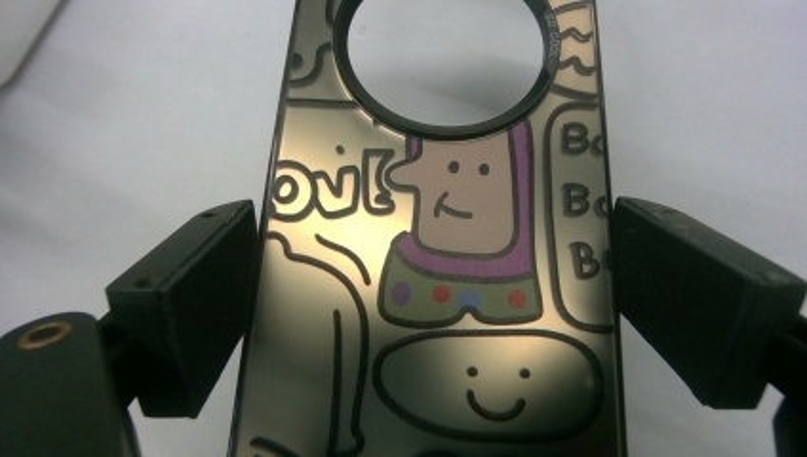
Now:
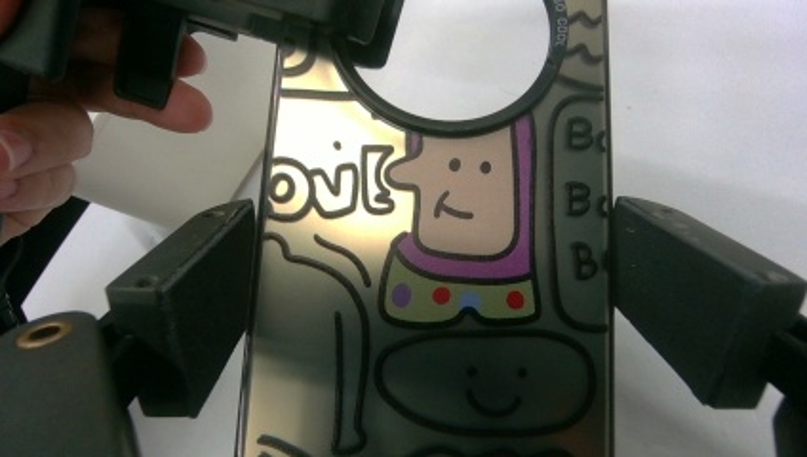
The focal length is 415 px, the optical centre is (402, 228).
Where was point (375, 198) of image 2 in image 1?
moved
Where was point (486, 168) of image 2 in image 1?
moved
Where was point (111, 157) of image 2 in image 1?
out of view
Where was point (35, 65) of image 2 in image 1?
out of view
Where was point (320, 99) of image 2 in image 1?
moved
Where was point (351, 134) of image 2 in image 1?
moved
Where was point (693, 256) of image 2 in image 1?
on the gripper
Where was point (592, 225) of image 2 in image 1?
moved
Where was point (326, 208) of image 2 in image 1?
moved
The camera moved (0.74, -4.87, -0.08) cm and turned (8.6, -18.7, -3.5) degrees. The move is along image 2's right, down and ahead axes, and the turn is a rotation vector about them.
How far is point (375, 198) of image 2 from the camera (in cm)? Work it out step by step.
In image 1: it moved, so can't triangulate
Estimated depth ≈ 8.7 cm
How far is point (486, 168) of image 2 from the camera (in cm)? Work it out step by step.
In image 1: it moved, so can't triangulate
Estimated depth ≈ 8.8 cm
